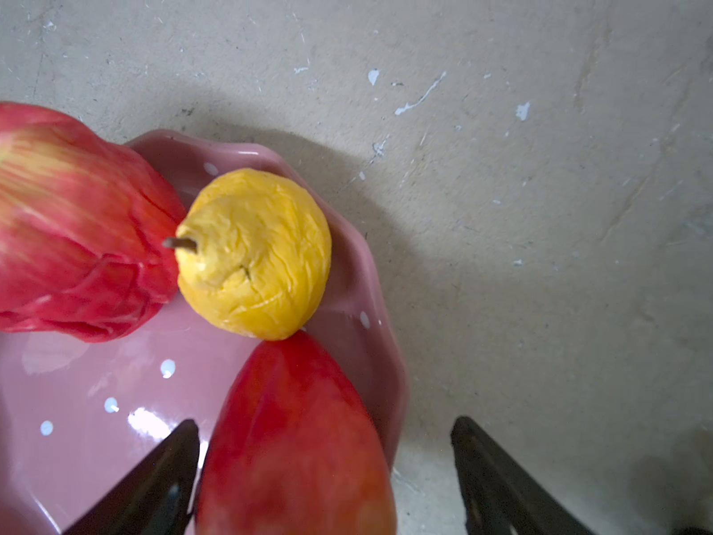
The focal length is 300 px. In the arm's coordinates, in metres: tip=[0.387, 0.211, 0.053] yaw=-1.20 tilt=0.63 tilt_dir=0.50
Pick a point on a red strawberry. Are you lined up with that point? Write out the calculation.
Red strawberry: at (294, 440)
Spot straight below the gripper: (324, 438)
Error right in the image ~ -0.007 m
Error up in the image ~ 0.005 m
Image right, in the arm's axes = (cos(yaw), sin(yaw)) = (cos(-1.20), sin(-1.20)) = (0.362, -0.932)
Image up, in the arm's axes = (-sin(yaw), cos(yaw)) = (0.932, 0.362)
Move = error right * image right + error up * image up = -0.007 * (0.362, -0.932) + 0.005 * (0.932, 0.362) = (0.002, 0.008) m
Goal = tip + move = (0.387, 0.211) + (0.002, 0.008) = (0.389, 0.219) m
Length of the move = sqrt(0.002**2 + 0.008**2) = 0.008 m
Lined up (within 0.02 m)? 0.008 < 0.02, so yes
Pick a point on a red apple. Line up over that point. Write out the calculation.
Red apple: at (35, 222)
Spot straight below the gripper: (324, 438)
Error right in the image ~ -0.068 m
Error up in the image ~ 0.057 m
Image right, in the arm's axes = (cos(yaw), sin(yaw)) = (cos(-1.20), sin(-1.20)) = (0.362, -0.932)
Image up, in the arm's axes = (-sin(yaw), cos(yaw)) = (0.932, 0.362)
Move = error right * image right + error up * image up = -0.068 * (0.362, -0.932) + 0.057 * (0.932, 0.362) = (0.029, 0.084) m
Goal = tip + move = (0.387, 0.211) + (0.029, 0.084) = (0.416, 0.295) m
Length of the move = sqrt(0.029**2 + 0.084**2) = 0.089 m
Lined up already (within 0.02 m)? 0.089 >= 0.02, so no
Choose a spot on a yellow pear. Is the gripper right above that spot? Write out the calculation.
Yellow pear: at (257, 255)
Spot straight below the gripper: (324, 438)
Error right in the image ~ -0.017 m
Error up in the image ~ 0.051 m
Image right, in the arm's axes = (cos(yaw), sin(yaw)) = (cos(-1.20), sin(-1.20)) = (0.362, -0.932)
Image up, in the arm's axes = (-sin(yaw), cos(yaw)) = (0.932, 0.362)
Move = error right * image right + error up * image up = -0.017 * (0.362, -0.932) + 0.051 * (0.932, 0.362) = (0.041, 0.034) m
Goal = tip + move = (0.387, 0.211) + (0.041, 0.034) = (0.428, 0.245) m
Length of the move = sqrt(0.041**2 + 0.034**2) = 0.053 m
Lined up (within 0.02 m)? 0.053 >= 0.02, so no
